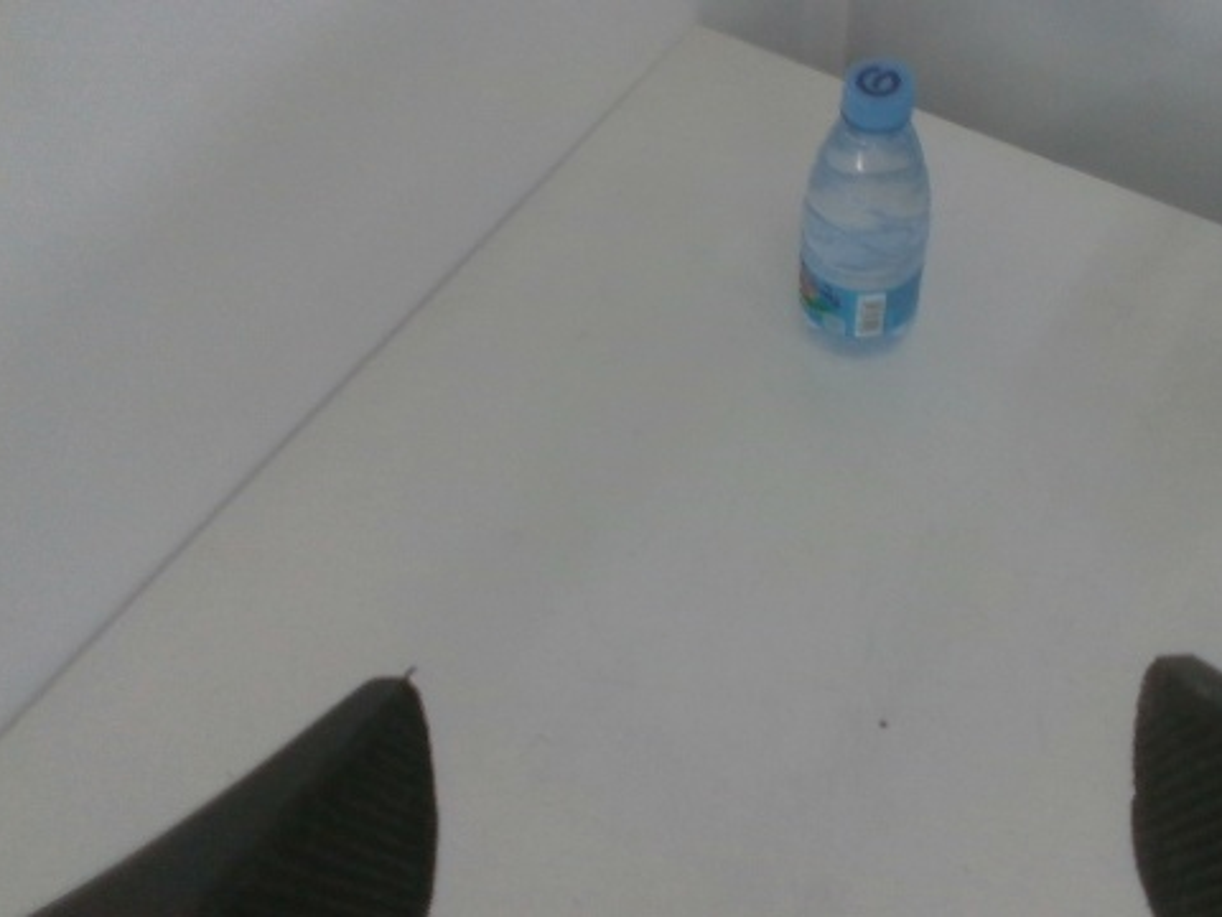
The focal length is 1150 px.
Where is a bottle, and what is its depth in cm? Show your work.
Pixel: (864, 215)
Opposite edges: (803, 199), (930, 210)
Apparent size = √((930 − 803)² + (210 − 199)²) = 127 px
Real size ≈ 6.1 cm
Distance from the camera = focal length × real size / apparent size = 1150 × 6.1 / 127 = 55.2 cm
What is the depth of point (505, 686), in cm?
54.8
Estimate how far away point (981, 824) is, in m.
0.49
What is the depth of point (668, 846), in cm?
50.1
